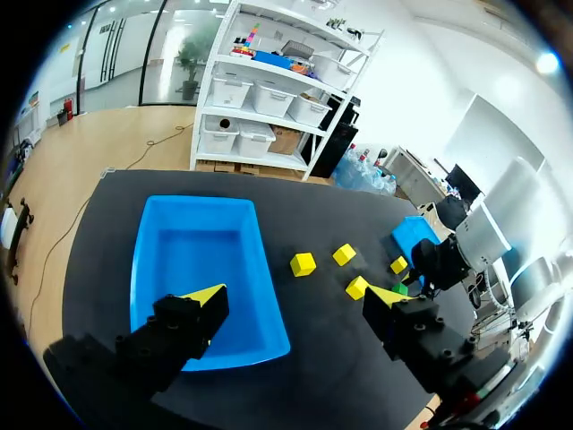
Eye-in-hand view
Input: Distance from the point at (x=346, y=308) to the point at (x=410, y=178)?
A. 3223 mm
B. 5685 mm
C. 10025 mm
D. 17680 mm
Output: A.
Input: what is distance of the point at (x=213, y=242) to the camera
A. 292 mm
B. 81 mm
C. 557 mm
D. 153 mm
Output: A.
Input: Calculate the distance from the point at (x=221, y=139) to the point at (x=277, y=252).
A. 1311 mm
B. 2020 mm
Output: A.
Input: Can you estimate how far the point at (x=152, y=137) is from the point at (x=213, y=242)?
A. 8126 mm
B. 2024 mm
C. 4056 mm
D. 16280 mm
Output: B.
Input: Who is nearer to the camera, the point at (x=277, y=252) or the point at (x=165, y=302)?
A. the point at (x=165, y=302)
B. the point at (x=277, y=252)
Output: A.
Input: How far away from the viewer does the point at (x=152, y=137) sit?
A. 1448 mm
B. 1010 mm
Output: A.
